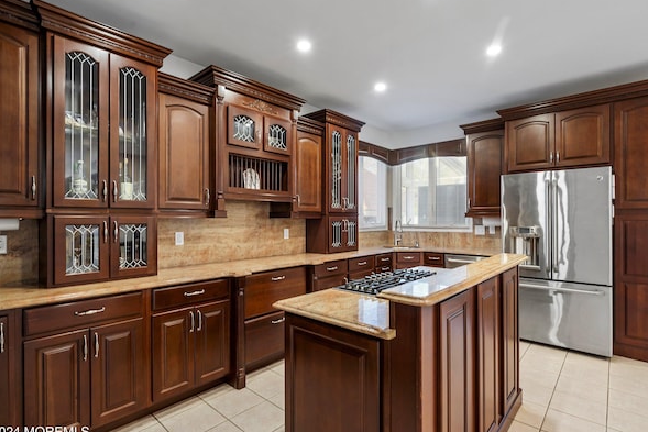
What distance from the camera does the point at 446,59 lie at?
306cm

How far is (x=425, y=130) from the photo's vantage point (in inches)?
208

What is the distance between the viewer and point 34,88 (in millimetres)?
2082

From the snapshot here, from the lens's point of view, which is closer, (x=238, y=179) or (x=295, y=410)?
(x=295, y=410)

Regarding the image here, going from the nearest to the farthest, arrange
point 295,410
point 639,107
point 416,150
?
1. point 295,410
2. point 639,107
3. point 416,150

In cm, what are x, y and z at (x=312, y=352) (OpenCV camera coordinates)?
(-5, 66, 160)

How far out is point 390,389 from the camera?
4.33 ft

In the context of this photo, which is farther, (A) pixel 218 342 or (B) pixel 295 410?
(A) pixel 218 342

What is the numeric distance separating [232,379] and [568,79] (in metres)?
4.48

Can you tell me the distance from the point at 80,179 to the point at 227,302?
136cm

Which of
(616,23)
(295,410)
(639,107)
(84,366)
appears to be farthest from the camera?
(639,107)

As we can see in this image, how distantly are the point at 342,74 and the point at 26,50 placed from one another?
8.08 ft

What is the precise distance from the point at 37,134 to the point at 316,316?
206 cm

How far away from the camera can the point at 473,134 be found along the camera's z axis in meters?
4.37

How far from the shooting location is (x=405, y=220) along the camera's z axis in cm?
545

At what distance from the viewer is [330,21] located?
250cm

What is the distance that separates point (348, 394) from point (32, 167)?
2.26 meters

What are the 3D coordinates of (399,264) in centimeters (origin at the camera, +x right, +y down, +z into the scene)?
(107, 68, 459)

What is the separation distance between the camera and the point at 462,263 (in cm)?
423

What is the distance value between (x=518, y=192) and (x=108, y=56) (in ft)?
13.3

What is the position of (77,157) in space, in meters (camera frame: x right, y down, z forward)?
(-1.62, -0.38, 2.23)

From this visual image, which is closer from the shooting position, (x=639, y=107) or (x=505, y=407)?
(x=505, y=407)

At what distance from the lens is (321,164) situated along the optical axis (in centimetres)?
400
